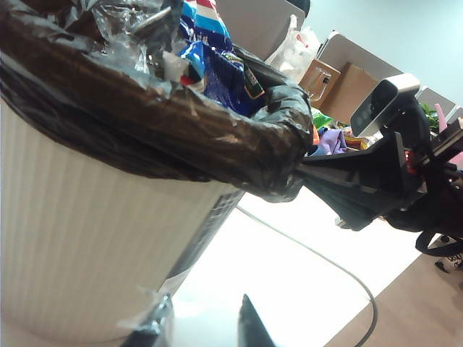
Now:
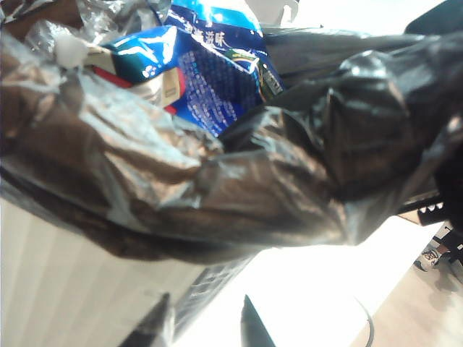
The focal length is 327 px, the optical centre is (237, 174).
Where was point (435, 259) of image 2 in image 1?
[459, 261]
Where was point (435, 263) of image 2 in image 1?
[459, 265]
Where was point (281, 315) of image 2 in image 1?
[286, 292]
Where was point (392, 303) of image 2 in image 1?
[413, 304]
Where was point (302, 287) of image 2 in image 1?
[307, 269]
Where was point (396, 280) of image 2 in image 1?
[402, 268]
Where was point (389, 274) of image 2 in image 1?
[395, 262]
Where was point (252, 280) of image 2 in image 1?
[260, 262]
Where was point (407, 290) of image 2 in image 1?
[429, 292]
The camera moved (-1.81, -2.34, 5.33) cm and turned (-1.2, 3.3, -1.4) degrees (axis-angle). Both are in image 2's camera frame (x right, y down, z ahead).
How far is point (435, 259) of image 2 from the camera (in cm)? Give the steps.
Match in image 1: (459, 261)
Lens distortion: small
With the camera's turn undone = (459, 261) rotated by (1.2, -3.3, 1.4) degrees = (429, 256)
Shift in x = 429 - 435 = -6 px, too small to triangulate
Depth by eye ≈ 293.6 cm
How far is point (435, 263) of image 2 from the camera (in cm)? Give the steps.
Match in image 1: (459, 265)
Lens distortion: small
With the camera's turn undone = (459, 265) rotated by (1.2, -3.3, 1.4) degrees = (429, 259)
Shift in x = 429 - 435 = -6 px, too small to triangulate
Depth by eye ≈ 297.3 cm
